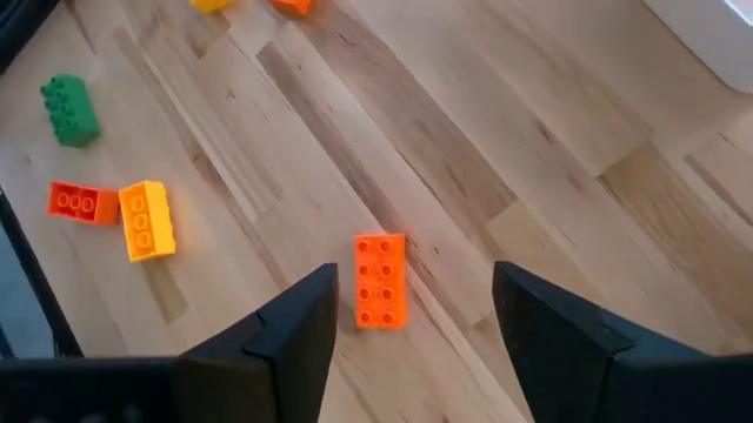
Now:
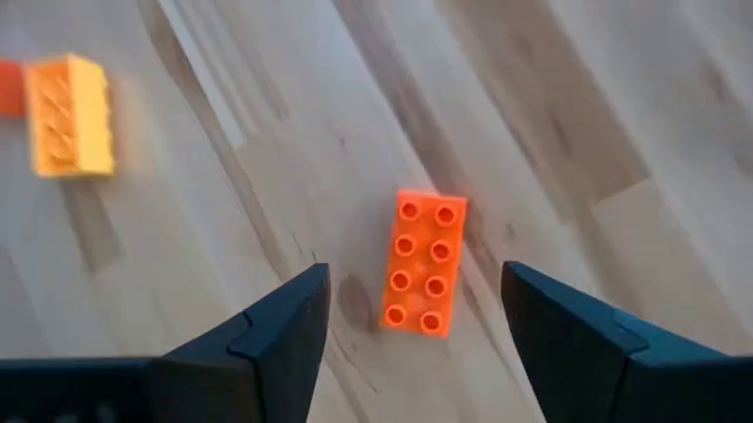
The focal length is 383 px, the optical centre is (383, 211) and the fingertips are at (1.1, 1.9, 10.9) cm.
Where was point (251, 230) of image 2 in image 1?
[270, 278]
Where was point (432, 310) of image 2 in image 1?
[387, 310]
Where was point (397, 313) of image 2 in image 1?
[365, 315]
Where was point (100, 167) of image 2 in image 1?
[169, 249]
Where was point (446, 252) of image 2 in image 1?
[389, 270]
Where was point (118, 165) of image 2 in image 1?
[178, 245]
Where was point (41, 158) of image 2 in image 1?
[132, 249]
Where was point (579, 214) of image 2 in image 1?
[479, 232]
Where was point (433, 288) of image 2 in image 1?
[385, 295]
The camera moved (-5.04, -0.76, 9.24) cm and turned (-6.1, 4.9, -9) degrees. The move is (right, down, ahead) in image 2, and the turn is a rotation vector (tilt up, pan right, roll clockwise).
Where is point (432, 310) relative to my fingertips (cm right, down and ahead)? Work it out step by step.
In image 1: (387, 310)
Lens distortion: small
Corrected for the turn = (387, 310) rotated by (6.1, -4.9, 9) degrees = (342, 265)
Parallax in x = 342 − 432 = -90 px
Pixels from centre = 342 − 383 = -41 px
Depth = (focal length × move right − pixels from centre × move ahead) / parallax = (383 × (-5.04) − (-41) × 9.24) / (-90) = (-1930.32 − (-378.84)) / (-90) = -1551.48 / (-90) = 17.2 cm
Right of the camera = (x − centre x) × depth / focal length = (432 − 383) × 17.2 / 383 = 2.2 cm
Down from the camera = (y − centre y) × depth / focal length = (310 − 211) × 17.2 / 383 = 4.4 cm
From the fingertips = (right, down, depth) − fingertips = (2.2, 4.4, 17.2) − (1.1, 1.9, 10.9) = (1.1, 2.5, 6.3) cm
Would the fingertips close on that exact spot? no
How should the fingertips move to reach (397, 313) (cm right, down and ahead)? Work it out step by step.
In image 1: (365, 315)
Lens distortion: small
Corrected for the turn = (365, 315) rotated by (6.1, -4.9, 9) degrees = (320, 267)
Parallax in x = 320 − 397 = -77 px
Pixels from centre = 320 − 383 = -63 px
Depth = (focal length × move right − pixels from centre × move ahead) / parallax = (383 × (-5.04) − (-63) × 9.24) / (-77) = (-1930.32 − (-582.12)) / (-77) = -1348.2 / (-77) = 17.5 cm
Right of the camera = (x − centre x) × depth / focal length = (397 − 383) × 17.5 / 383 = 0.6 cm
Down from the camera = (y − centre y) × depth / focal length = (313 − 211) × 17.5 / 383 = 4.7 cm
From the fingertips = (right, down, depth) − fingertips = (0.6, 4.7, 17.5) − (1.1, 1.9, 10.9) = (-0.5, 2.8, 6.6) cm
Would the fingertips close on that exact spot? no
